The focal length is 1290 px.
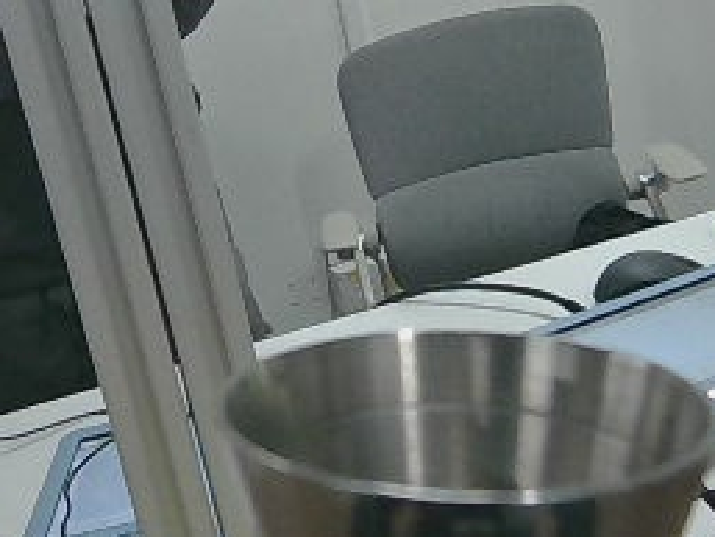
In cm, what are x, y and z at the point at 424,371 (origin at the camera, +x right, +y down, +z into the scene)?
(1.0, 1.6, 20.2)

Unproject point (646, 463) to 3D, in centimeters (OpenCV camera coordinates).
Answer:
(3.9, 2.6, 17.8)

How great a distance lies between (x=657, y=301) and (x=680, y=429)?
37.59 inches

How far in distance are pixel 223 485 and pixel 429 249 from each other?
1.586m

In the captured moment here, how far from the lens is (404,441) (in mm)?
194

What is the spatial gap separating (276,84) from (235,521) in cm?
200.5

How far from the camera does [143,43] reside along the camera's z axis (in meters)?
0.479

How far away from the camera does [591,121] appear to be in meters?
2.136

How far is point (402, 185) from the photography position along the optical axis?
214.7 centimetres

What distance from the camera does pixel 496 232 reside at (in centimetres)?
211.0

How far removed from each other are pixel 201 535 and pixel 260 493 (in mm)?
396

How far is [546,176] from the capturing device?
6.970 feet

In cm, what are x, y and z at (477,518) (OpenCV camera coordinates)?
(1.2, 2.5, 13.3)

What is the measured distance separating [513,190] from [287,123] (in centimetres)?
57.2

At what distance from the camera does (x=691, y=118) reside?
2744 mm

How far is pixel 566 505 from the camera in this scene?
0.135 metres

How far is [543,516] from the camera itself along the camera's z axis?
13.4 cm
